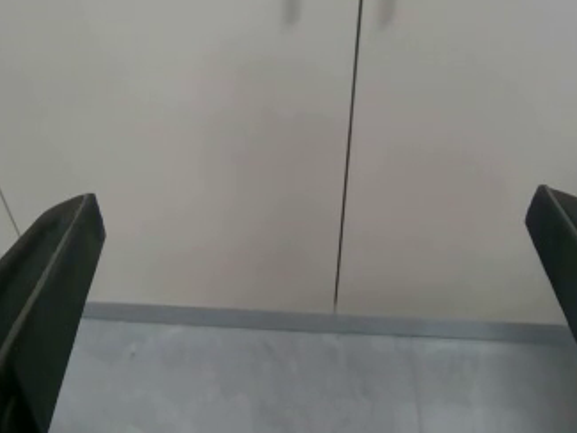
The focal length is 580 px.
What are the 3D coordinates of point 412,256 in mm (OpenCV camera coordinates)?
(157, 51, 737)

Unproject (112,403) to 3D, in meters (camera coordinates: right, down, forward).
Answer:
(-0.263, 0.281, 0.852)

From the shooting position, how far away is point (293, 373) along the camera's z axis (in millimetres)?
891

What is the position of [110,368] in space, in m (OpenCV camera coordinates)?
(-0.278, 0.238, 0.893)

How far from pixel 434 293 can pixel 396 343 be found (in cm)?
17.0

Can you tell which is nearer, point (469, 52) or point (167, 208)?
point (469, 52)

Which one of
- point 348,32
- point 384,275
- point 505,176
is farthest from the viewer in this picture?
point 384,275

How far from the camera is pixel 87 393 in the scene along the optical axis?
2.833 feet

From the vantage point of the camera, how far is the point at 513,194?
25.90 inches

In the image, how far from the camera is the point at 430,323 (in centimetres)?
91.2

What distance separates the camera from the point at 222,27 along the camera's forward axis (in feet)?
1.786

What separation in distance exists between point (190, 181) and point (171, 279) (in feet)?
0.603

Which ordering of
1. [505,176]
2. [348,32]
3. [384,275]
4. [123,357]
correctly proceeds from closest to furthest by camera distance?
[348,32] → [505,176] → [384,275] → [123,357]

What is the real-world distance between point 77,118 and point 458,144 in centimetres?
40.8

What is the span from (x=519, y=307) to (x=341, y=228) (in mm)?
288

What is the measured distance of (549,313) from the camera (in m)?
0.800

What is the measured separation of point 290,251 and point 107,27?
1.126 ft

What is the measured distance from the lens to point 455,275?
2.490 ft

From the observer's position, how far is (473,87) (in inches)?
22.47

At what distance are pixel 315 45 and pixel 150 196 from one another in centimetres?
27.4

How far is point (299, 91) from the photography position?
1.919 ft

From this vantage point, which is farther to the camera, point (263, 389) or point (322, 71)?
point (263, 389)

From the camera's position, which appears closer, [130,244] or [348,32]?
[348,32]
